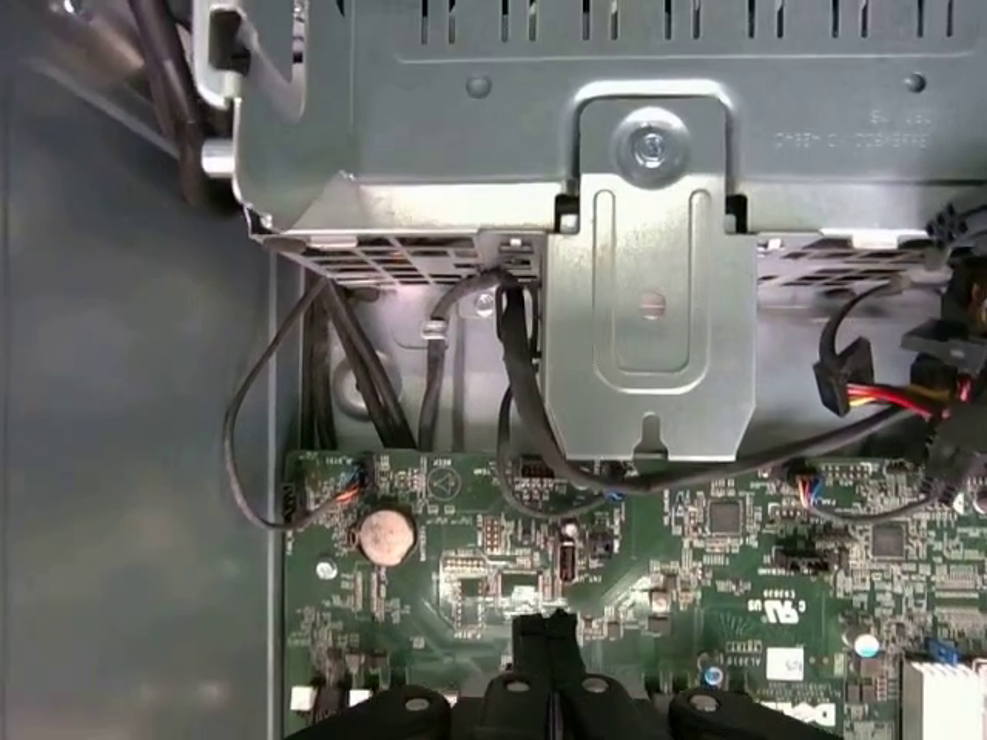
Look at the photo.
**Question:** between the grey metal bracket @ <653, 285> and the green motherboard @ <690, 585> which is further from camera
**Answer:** The green motherboard

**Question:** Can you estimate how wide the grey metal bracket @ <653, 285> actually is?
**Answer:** 4.8 cm

